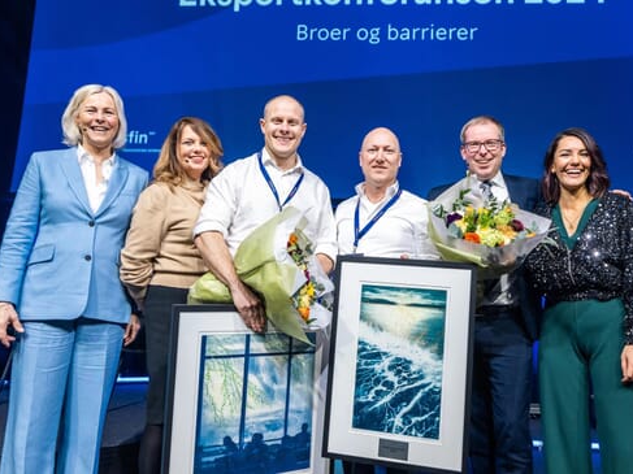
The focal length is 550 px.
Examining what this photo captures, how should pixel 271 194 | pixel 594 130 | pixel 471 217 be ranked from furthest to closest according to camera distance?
pixel 594 130
pixel 271 194
pixel 471 217

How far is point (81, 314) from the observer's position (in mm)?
2005

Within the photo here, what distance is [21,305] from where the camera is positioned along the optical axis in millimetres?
2050

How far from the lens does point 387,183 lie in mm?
2181

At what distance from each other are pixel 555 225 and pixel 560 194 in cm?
17

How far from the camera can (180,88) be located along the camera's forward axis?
367 centimetres

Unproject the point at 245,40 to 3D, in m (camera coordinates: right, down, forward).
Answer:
(-0.46, -1.29, 3.66)

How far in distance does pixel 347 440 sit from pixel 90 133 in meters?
1.44

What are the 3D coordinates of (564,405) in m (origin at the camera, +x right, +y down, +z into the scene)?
(0.84, 0.57, 1.81)

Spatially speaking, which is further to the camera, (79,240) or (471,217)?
(79,240)

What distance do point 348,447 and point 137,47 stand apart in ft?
9.92

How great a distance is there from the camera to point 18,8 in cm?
447

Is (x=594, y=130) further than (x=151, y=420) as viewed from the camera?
Yes

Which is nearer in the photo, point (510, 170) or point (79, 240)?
point (79, 240)

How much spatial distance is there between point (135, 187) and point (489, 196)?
4.37 ft

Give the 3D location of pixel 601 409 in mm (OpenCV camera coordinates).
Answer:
(943, 573, 1767)

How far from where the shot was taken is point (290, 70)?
361 centimetres

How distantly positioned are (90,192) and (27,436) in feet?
2.88

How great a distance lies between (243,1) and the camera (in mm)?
3697

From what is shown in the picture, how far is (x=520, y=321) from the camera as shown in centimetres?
209

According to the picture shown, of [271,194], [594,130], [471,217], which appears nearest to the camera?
[471,217]

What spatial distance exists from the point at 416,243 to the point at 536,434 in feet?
7.70

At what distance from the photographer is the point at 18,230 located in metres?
2.05
